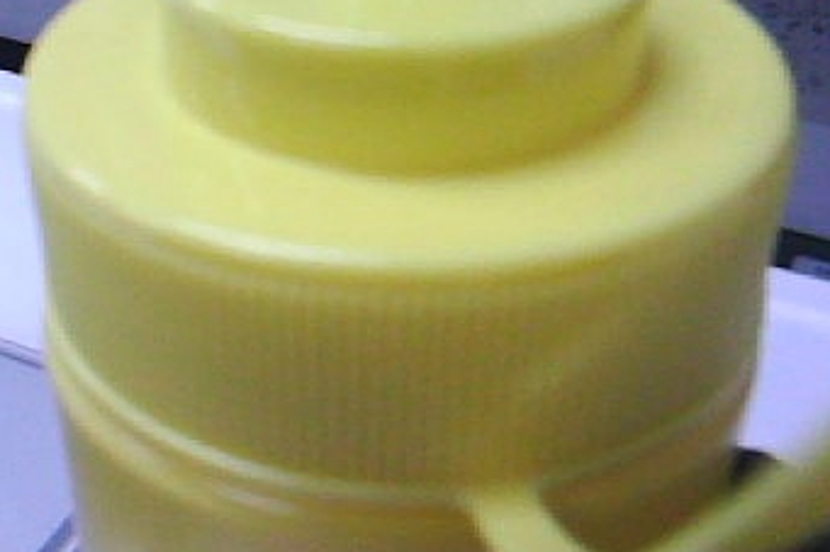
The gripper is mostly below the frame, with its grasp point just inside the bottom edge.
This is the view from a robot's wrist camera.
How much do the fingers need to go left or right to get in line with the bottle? Right 5 mm.
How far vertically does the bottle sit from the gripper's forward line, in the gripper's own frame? Up 46 mm.
